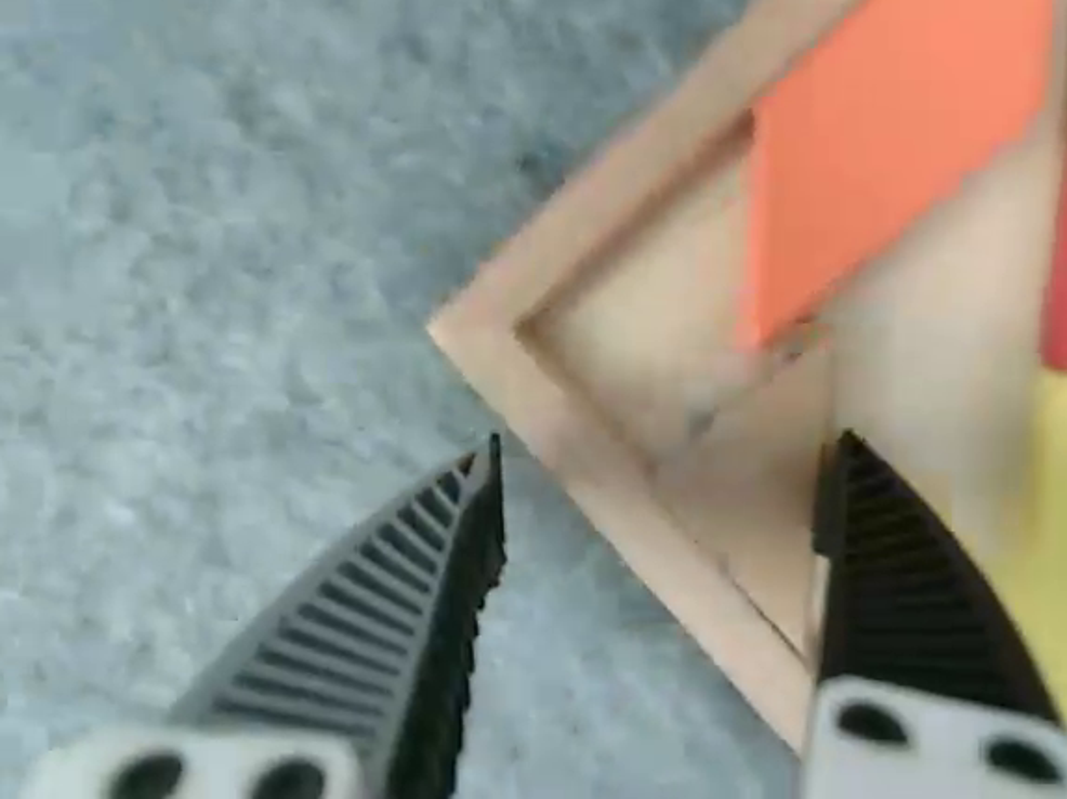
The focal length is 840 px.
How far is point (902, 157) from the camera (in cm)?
10.9
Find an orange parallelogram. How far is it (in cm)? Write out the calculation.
Pixel: (932, 75)
Opposite edges: (826, 38), (959, 183)
Size in pixels = √((959 − 826)² + (183 − 38)²) = 197 px
Real size ≈ 2.5 cm
Depth = focal length × real size ÷ size in pixels = 840 × 2.5 ÷ 197 = 10.7 cm
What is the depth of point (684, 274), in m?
0.123
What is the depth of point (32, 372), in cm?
15.0
